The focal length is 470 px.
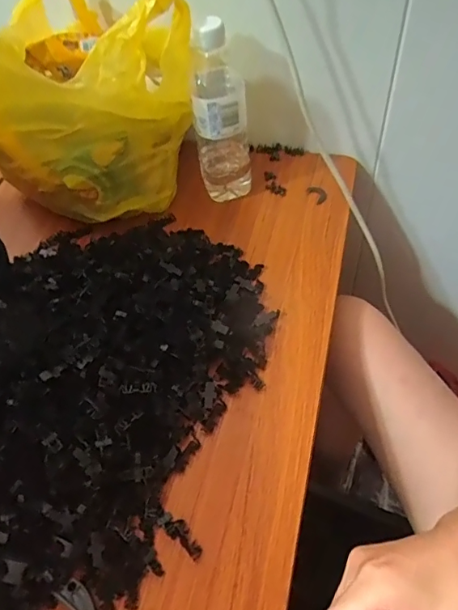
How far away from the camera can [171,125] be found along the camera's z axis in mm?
581

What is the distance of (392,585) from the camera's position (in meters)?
0.257

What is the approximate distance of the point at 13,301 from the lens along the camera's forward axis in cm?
53.3

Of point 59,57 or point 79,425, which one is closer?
point 79,425

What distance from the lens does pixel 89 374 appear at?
434mm

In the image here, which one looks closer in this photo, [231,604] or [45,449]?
[231,604]

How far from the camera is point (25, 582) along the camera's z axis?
365mm

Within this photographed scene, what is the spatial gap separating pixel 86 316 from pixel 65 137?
0.217 m

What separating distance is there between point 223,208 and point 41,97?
0.896ft

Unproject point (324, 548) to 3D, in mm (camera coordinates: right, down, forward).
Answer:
(127, 326, 627)

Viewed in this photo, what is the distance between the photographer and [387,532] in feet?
2.105

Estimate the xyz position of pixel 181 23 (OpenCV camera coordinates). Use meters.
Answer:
(-0.049, -0.293, 0.486)

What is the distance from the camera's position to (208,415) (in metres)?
0.455

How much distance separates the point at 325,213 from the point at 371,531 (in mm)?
436

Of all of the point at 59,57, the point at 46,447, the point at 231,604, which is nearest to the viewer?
the point at 231,604

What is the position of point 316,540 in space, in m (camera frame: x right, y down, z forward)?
(0.118, 0.315, 0.628)

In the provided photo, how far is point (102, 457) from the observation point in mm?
405

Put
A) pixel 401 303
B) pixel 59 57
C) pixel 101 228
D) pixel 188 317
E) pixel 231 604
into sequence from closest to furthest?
1. pixel 231 604
2. pixel 188 317
3. pixel 59 57
4. pixel 101 228
5. pixel 401 303

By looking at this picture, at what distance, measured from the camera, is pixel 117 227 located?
62.3 centimetres

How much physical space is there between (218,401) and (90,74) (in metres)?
0.349

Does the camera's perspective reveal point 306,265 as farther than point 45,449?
Yes

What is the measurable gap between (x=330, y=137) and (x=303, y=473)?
1.625ft

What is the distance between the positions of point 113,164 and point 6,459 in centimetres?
35.0
